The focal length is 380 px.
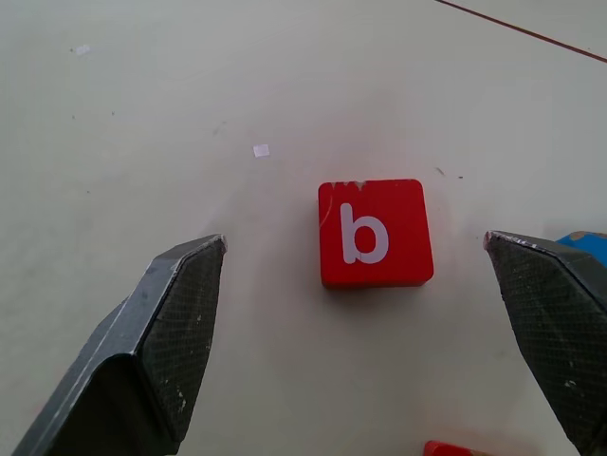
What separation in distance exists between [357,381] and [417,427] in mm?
17

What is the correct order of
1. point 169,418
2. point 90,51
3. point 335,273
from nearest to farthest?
point 169,418 → point 335,273 → point 90,51

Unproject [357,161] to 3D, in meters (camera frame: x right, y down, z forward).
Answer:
(0.019, -0.022, 0.124)

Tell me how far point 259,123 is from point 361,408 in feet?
0.31

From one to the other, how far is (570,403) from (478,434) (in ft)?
0.09

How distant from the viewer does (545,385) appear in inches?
2.92

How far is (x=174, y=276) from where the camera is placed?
0.07 m

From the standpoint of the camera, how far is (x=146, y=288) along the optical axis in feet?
0.23

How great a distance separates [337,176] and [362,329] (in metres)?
0.05

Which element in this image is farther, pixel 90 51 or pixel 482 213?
pixel 90 51

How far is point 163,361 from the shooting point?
6.3 cm

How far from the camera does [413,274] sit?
0.318 ft

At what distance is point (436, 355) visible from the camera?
96 mm

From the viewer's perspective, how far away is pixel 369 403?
0.309 feet

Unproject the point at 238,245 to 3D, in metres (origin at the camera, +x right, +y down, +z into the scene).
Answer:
(-0.018, 0.005, 0.112)

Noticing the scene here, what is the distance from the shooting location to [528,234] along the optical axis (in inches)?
4.33

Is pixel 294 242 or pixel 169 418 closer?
pixel 169 418

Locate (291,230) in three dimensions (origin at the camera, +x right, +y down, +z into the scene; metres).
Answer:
(-0.002, 0.001, 0.115)

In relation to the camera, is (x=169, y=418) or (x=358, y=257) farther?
(x=358, y=257)

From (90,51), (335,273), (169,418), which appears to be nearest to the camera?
(169,418)

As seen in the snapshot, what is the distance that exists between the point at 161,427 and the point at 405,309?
0.220ft

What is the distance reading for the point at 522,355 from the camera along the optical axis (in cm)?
9.0

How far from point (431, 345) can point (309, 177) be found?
62 mm
